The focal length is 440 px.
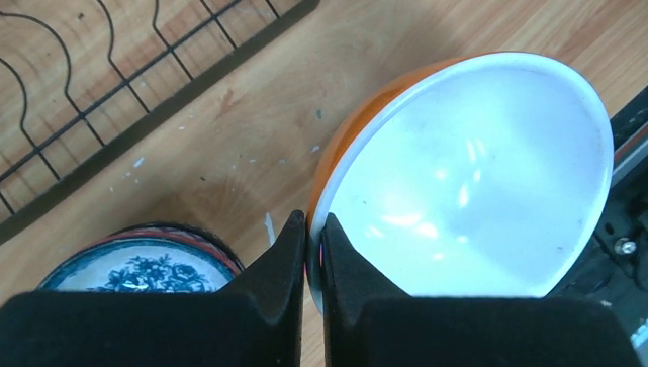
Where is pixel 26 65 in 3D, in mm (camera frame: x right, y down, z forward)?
(-202, -80, 287)

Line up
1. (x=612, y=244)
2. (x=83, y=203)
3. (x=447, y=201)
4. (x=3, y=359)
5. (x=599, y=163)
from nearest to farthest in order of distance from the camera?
(x=3, y=359)
(x=599, y=163)
(x=447, y=201)
(x=83, y=203)
(x=612, y=244)

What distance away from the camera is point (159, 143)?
304mm

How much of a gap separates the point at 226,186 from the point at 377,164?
6.85 inches

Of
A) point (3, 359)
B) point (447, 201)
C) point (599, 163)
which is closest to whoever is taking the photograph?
point (3, 359)

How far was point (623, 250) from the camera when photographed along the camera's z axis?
0.35 metres

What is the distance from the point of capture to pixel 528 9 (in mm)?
335

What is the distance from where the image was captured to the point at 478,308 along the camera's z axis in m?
0.04

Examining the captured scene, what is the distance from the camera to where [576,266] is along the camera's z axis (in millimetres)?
359

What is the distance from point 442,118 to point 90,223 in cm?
25.6

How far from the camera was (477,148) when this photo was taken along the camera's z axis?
171 mm

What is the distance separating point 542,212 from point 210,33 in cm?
24.1

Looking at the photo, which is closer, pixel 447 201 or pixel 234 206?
pixel 447 201

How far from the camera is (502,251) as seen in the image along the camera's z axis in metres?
0.18

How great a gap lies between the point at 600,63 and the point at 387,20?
0.18 meters

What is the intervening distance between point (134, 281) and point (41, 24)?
185mm

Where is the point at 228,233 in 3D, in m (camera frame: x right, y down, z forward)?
(-0.069, 0.036, 0.317)

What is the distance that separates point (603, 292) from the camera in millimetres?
357

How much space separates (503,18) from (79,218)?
0.35 m

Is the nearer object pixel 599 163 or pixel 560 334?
pixel 560 334

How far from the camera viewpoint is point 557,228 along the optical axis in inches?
6.85

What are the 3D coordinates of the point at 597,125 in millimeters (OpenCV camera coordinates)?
(92, -19, 147)

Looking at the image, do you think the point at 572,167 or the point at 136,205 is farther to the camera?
the point at 136,205
